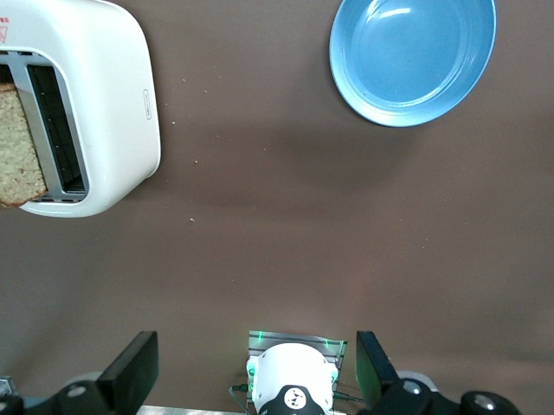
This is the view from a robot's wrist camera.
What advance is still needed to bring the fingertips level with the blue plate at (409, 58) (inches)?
11.4 in
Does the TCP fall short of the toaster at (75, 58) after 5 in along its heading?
yes
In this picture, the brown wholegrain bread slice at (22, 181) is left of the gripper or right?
left
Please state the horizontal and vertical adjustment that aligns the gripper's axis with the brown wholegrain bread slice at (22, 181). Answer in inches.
9.7 in to the left, 3.0 in up
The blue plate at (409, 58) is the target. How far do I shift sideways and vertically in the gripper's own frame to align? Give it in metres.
0.177 m to the right, 0.236 m up
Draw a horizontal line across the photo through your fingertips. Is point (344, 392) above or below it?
below
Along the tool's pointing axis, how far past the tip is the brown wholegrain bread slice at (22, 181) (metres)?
0.172 m
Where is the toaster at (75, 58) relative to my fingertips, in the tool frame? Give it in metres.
0.177 m to the left, 0.189 m up, 0.156 m forward
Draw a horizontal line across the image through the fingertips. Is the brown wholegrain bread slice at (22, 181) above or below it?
above
